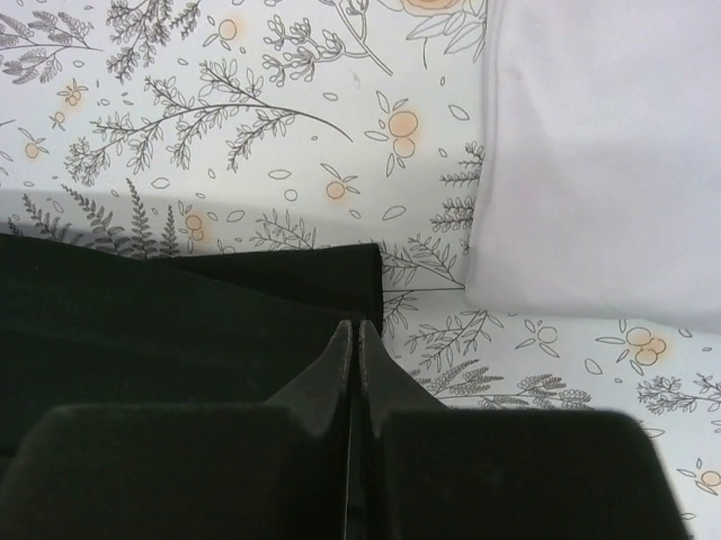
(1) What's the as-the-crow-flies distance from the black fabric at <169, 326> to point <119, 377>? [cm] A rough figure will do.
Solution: about 4 centimeters
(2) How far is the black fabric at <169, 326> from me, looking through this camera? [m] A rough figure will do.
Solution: about 0.21 meters
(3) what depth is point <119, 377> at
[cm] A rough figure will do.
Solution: about 22 centimeters
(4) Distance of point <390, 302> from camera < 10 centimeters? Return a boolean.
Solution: false
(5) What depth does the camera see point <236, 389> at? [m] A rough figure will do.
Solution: about 0.21 meters
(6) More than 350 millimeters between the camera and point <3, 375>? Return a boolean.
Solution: false
